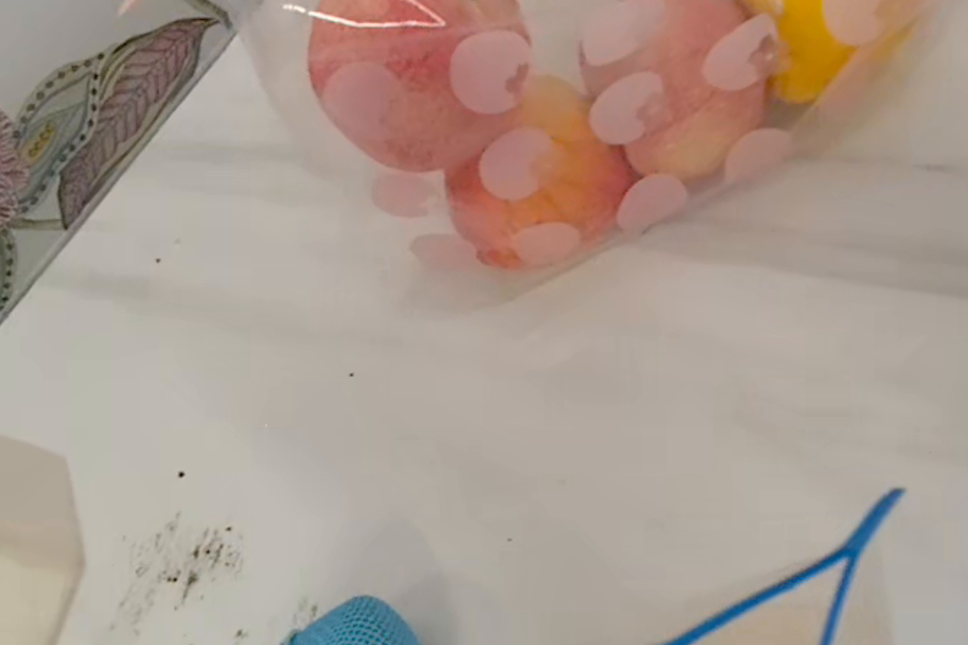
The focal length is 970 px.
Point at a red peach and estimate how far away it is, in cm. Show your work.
Location: (419, 49)
Opposite edges: (313, 14), (512, 99)
Size in the image = √((512 - 313)² + (99 - 14)²) = 216 px
Real size ≈ 6.1 cm
Distance from the camera = focal length × real size / size in the image = 970 × 6.1 / 216 = 27.4 cm
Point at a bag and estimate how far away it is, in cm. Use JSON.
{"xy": [660, 13], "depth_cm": 28.8}
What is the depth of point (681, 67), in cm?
30.0
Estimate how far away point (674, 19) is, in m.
0.290
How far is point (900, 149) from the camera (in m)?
0.341
